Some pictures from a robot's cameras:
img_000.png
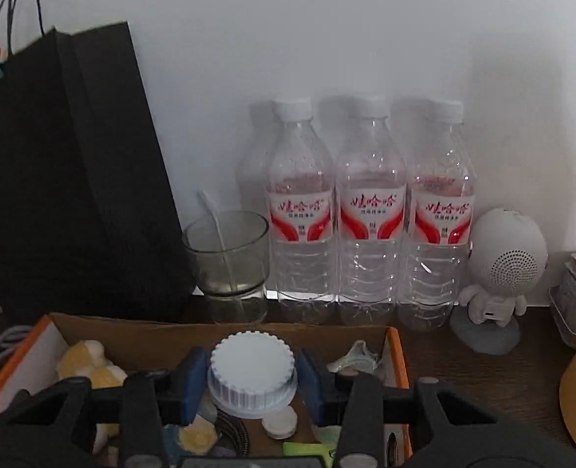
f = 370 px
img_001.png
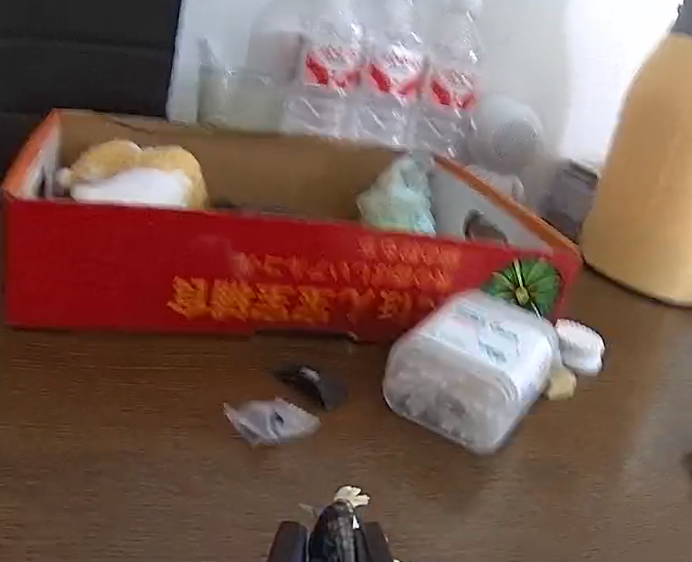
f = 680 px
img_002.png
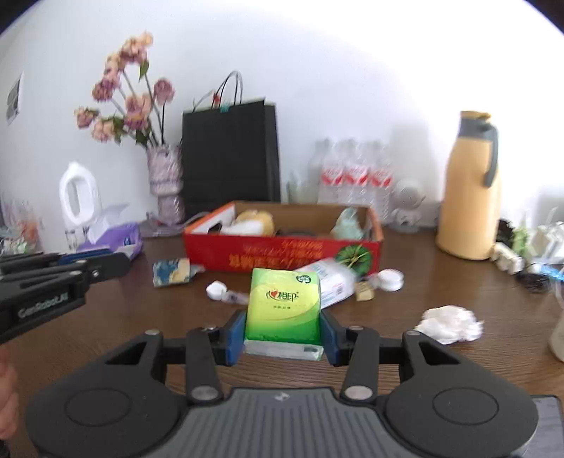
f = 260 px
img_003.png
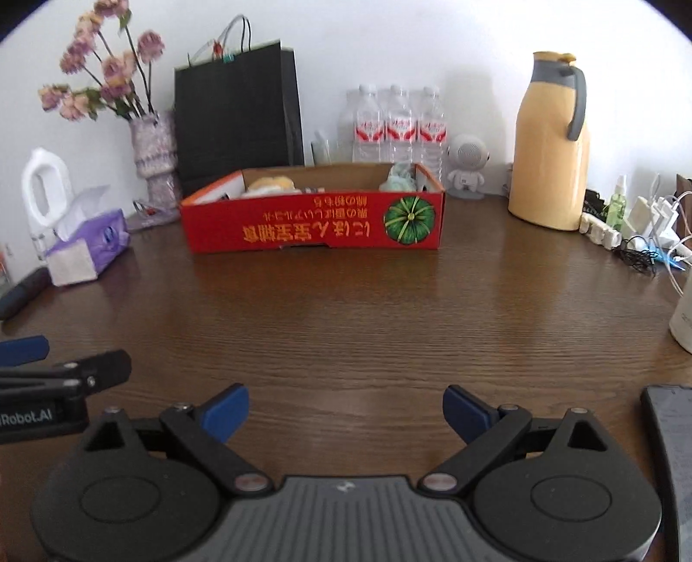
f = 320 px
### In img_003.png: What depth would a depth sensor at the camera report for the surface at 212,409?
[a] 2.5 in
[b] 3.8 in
b

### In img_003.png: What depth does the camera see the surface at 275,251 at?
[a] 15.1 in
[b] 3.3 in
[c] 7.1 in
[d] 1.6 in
a

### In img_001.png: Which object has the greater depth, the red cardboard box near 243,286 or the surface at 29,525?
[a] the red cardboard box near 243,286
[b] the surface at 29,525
a

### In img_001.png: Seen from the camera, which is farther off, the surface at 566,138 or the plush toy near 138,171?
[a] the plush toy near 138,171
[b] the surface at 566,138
b

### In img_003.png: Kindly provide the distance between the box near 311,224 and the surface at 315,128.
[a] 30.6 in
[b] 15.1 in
b

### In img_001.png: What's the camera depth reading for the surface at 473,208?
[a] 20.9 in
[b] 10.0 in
a

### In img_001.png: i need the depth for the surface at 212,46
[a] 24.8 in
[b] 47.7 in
a

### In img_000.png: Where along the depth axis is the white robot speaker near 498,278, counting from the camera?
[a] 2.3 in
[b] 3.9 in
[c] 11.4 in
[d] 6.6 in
c

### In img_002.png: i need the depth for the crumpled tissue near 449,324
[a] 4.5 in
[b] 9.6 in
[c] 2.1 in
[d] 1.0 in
b

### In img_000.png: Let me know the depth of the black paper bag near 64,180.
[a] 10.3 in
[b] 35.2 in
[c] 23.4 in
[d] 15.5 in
a

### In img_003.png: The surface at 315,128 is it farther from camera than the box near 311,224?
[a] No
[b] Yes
b

